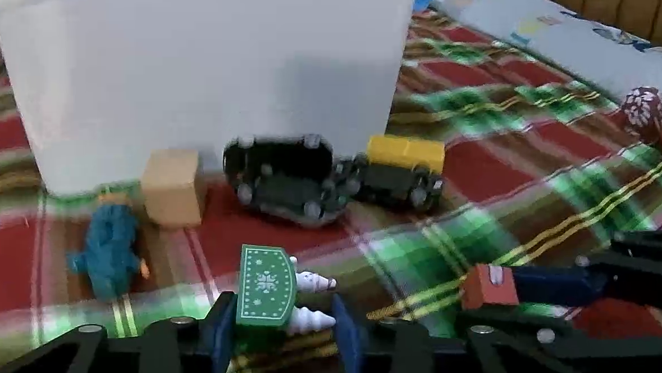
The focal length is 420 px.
1. Which would take fewer copies to span the length of a table: the black toy car near (286, 179) or the translucent white plastic bin near (196, 44)?
the translucent white plastic bin
2. On which side should I place a label so it sits over the translucent white plastic bin near (196, 44), left or right?
left
3. When sorting by increasing size, is it an error if the translucent white plastic bin near (196, 44) comes later than the black toy car near (286, 179)?
no
